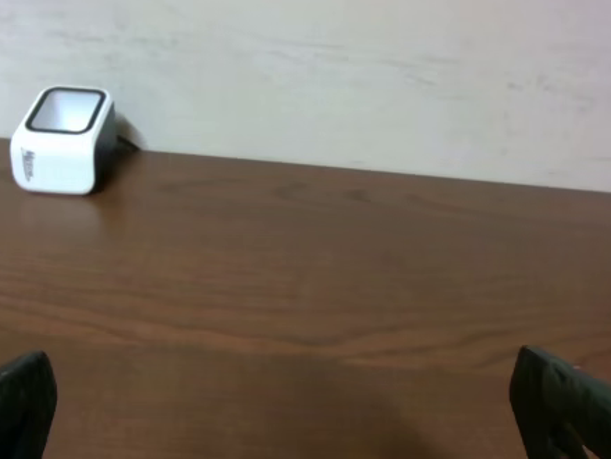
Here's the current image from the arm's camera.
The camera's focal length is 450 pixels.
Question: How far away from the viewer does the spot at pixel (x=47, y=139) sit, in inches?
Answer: about 17.3 in

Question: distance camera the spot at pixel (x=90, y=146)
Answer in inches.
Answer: about 17.5 in

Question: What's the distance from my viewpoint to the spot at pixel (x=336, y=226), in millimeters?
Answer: about 474 mm

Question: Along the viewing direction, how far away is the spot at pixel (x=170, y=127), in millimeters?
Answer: about 572 mm

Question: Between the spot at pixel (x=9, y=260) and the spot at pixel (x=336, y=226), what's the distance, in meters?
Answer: about 0.305 m

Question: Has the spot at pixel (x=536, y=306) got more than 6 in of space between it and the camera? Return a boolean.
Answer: true

